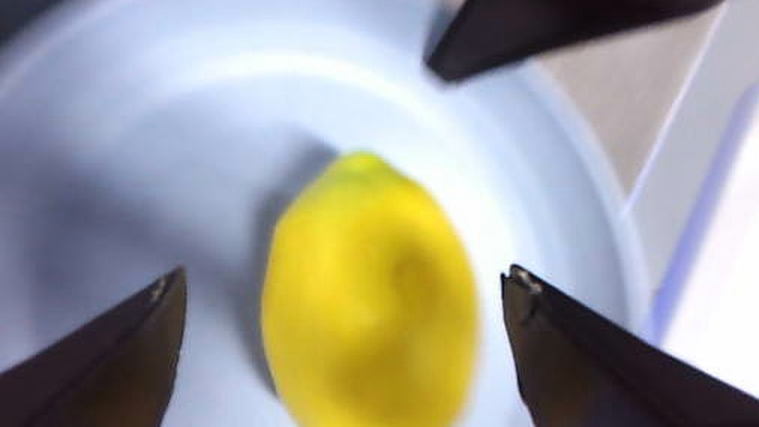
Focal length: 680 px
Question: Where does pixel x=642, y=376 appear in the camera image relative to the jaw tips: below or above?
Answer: below

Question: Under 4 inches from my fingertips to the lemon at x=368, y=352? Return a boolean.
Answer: true

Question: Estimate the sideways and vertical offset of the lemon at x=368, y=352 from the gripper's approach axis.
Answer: right 0.2 inches / down 2.0 inches

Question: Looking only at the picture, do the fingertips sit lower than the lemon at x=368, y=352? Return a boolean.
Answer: false

